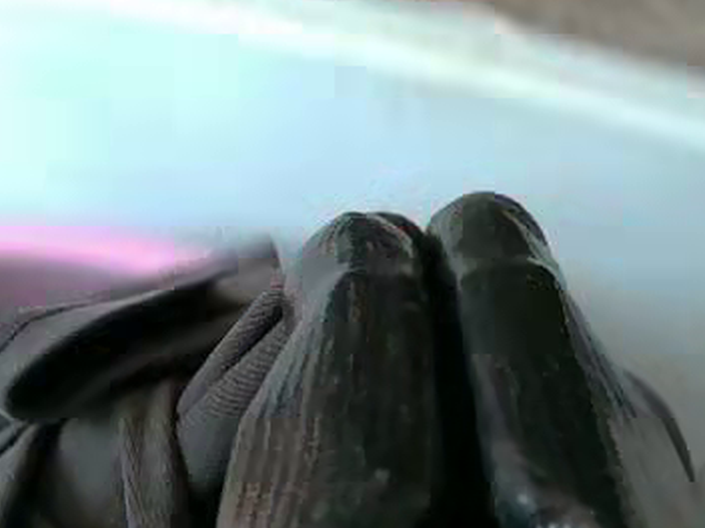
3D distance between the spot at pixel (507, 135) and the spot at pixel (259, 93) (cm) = 7
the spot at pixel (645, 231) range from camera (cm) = 23
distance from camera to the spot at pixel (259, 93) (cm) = 24
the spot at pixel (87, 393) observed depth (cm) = 14
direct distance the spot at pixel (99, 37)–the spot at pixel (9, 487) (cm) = 15
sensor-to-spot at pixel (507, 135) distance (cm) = 22
